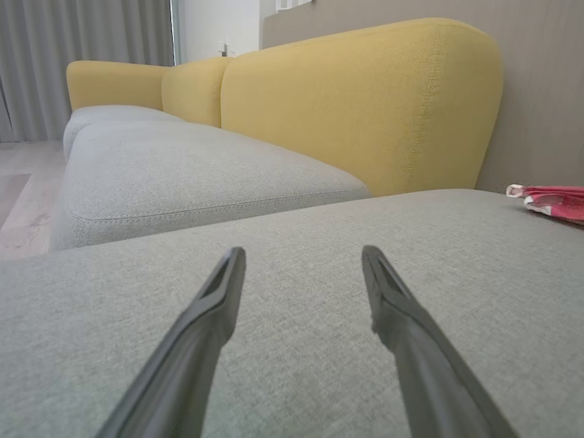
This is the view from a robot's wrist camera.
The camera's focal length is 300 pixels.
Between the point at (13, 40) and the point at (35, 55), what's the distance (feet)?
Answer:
0.6
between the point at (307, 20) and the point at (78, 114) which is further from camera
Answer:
point at (78, 114)
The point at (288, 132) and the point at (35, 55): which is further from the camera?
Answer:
point at (35, 55)
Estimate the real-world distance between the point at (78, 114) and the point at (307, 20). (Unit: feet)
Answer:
4.4
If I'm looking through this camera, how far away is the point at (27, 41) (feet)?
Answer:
8.2
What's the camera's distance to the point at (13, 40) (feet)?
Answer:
8.0
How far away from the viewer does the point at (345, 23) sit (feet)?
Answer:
3.7
